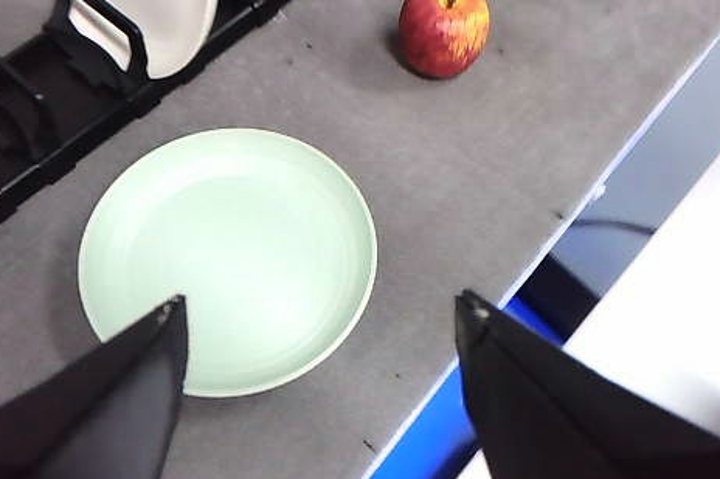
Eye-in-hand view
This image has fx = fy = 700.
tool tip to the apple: 44.7 centimetres
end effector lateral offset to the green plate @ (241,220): 6.0 centimetres left
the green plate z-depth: 51.1 centimetres
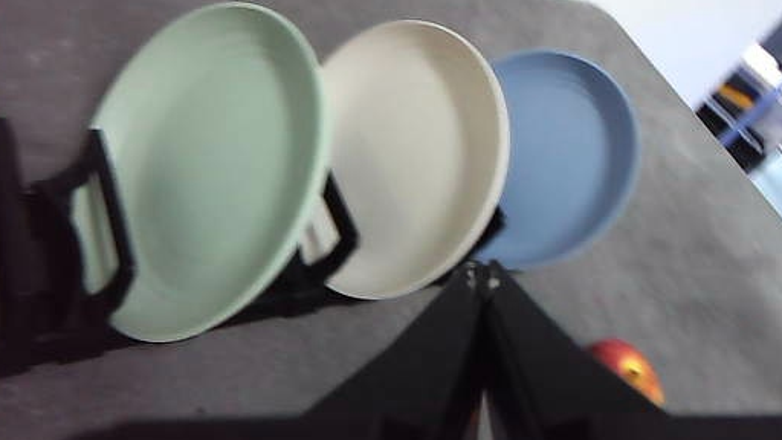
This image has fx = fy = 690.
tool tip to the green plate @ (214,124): 35.5 centimetres
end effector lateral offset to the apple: 10.3 centimetres right
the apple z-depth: 53.9 centimetres
